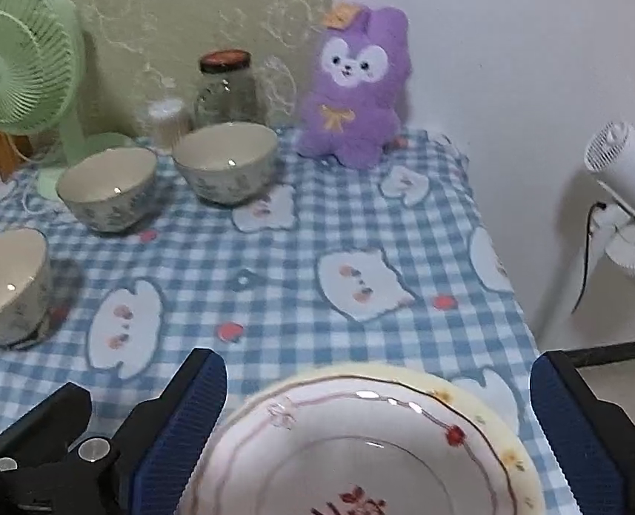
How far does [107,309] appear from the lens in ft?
1.351

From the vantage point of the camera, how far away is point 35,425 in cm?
10.8

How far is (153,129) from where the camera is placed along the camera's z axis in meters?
0.626

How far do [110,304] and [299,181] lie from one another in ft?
0.913

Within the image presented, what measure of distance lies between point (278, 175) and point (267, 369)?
30.1cm

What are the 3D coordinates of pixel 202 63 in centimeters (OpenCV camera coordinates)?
(-15.9, -25.4, 55.5)

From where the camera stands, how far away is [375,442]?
0.278 m

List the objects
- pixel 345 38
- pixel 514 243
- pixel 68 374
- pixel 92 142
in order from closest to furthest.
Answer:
pixel 68 374 → pixel 345 38 → pixel 92 142 → pixel 514 243

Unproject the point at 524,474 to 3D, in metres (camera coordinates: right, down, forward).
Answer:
(0.121, 0.135, 0.235)

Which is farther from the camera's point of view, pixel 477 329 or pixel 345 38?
pixel 345 38

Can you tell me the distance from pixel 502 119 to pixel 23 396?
2.460 ft

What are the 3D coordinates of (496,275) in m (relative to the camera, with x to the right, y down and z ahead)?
(0.177, 0.019, 0.429)

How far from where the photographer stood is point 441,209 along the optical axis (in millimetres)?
513

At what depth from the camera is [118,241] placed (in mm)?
496

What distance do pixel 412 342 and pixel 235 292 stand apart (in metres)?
0.172

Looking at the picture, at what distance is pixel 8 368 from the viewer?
1.154 feet

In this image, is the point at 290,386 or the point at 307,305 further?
the point at 307,305

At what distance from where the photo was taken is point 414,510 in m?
0.241

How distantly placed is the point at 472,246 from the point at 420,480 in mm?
276

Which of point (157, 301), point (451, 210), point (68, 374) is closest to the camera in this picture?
point (68, 374)

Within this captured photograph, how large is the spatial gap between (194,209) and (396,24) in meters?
0.353

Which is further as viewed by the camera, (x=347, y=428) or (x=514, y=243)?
(x=514, y=243)

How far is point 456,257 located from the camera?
1.497ft
